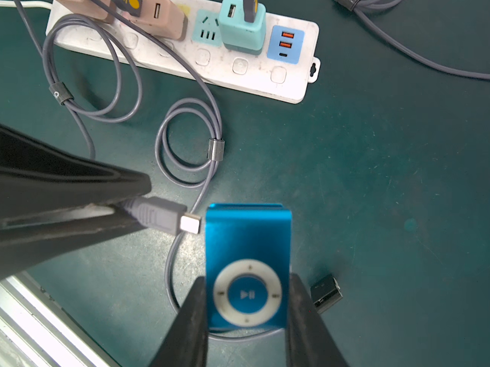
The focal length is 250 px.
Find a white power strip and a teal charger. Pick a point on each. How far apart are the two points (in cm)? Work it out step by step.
White power strip: pixel (260, 75), depth ≈ 27.2 cm
Teal charger: pixel (243, 36), depth ≈ 23.7 cm
Gap across the image ≈ 3.1 cm
Depth gap = 27.2 - 23.7 = 3.5 cm
Distance = √(gap across the image² + depth gap²) = √(3.1² + 3.5²) = 4.7 cm
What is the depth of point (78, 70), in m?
0.32
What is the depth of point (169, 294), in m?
0.30
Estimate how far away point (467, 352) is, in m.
0.27
